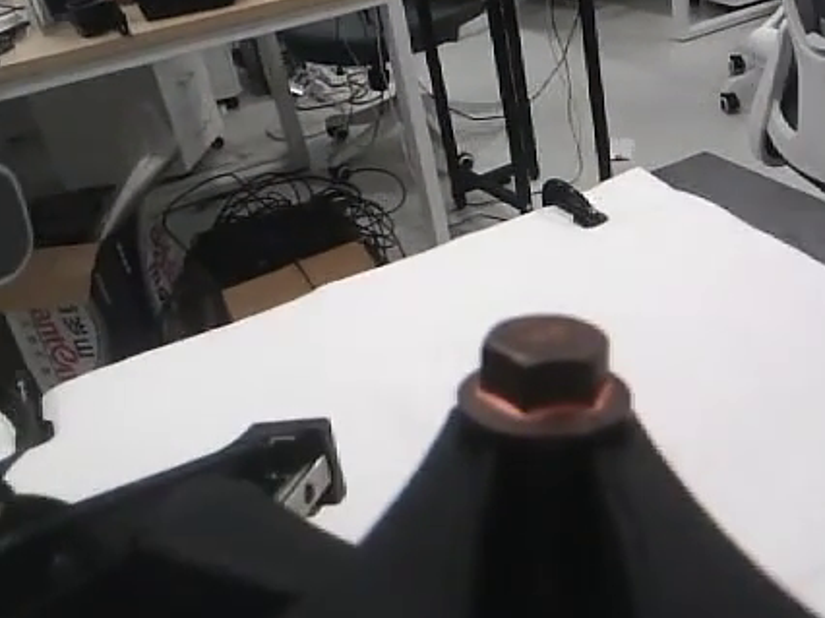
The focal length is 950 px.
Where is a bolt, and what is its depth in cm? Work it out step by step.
Position in the image: (545, 361)
Endpoints: (483, 364), (609, 364)
Apparent size = 609 - 483 = 126 px
True size ≈ 1.4 cm
Distance from the camera = focal length × true size / apparent size = 950 × 1.4 / 126 = 10.6 cm
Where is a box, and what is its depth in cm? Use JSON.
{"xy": [74, 310], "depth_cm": 184.1}
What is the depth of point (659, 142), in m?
2.70
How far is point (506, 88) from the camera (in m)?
2.21
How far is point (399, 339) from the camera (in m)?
0.62
